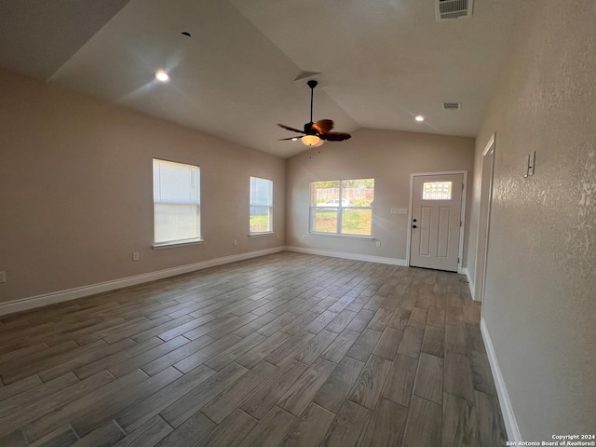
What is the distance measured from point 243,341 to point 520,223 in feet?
7.70

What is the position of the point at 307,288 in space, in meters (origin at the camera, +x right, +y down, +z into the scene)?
(0.15, 1.02, 3.89)

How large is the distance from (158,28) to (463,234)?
552 centimetres

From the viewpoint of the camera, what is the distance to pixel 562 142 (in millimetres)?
1058

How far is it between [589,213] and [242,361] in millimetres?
2196

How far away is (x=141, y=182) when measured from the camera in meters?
3.91

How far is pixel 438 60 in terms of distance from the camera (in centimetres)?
244

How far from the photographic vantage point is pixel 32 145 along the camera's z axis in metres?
2.89

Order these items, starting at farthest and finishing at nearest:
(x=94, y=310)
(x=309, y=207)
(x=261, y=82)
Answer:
(x=309, y=207) → (x=261, y=82) → (x=94, y=310)

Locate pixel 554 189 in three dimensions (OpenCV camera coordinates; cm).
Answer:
(115, -15, 111)

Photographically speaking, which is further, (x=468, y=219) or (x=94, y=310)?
(x=468, y=219)

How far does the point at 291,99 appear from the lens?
406 centimetres

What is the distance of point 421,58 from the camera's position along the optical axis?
2.46 meters

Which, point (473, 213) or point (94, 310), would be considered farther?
point (473, 213)

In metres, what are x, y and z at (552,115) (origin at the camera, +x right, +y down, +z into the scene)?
(1.20, -0.51, 1.16)

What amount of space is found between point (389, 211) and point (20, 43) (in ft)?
19.2

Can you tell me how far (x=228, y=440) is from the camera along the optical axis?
53.2 inches

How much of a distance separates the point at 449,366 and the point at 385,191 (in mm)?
4095

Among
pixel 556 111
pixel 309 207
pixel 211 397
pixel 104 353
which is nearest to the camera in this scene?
pixel 556 111

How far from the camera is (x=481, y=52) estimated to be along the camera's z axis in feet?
7.24

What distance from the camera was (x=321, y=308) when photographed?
3102mm

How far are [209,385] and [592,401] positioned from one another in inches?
75.5

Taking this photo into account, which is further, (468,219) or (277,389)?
(468,219)
